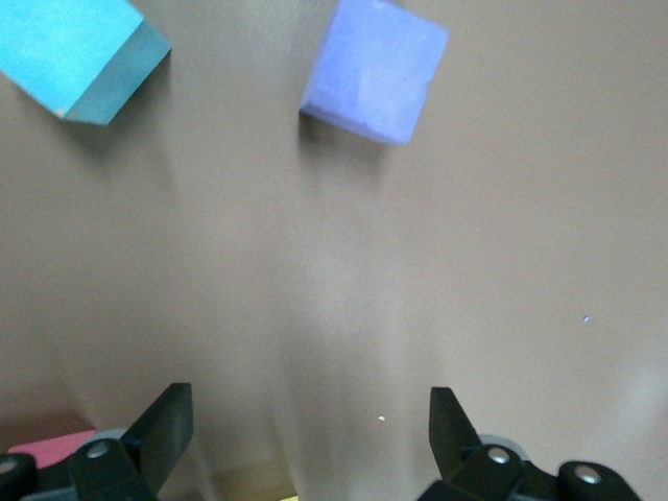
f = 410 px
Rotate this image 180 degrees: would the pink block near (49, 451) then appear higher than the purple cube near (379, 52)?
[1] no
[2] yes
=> [2] yes
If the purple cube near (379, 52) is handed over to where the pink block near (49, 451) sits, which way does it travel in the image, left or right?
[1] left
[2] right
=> [1] left
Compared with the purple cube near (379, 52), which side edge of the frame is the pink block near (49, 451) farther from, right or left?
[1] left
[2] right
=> [2] right
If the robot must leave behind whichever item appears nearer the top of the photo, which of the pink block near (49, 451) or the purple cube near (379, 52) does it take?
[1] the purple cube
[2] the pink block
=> [2] the pink block
